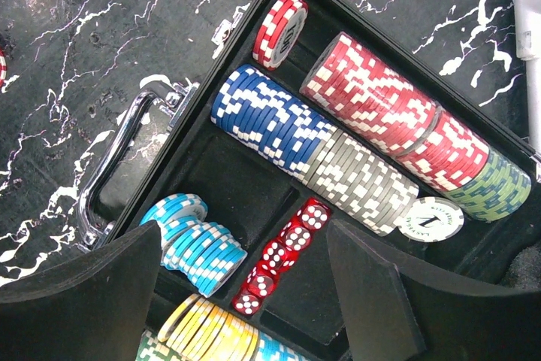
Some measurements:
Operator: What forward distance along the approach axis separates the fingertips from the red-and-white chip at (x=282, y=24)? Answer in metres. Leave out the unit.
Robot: 0.086
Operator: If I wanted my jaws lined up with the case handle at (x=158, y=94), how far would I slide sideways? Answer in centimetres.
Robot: left: 5.7
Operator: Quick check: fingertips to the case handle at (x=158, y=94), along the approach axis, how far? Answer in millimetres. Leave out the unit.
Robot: 104
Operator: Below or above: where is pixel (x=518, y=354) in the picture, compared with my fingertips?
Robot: below
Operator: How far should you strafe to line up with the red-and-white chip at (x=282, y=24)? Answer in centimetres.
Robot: right: 2.0
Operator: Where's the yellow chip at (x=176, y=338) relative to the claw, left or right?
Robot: left
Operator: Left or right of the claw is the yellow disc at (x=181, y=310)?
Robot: left
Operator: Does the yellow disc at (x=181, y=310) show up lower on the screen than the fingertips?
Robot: yes
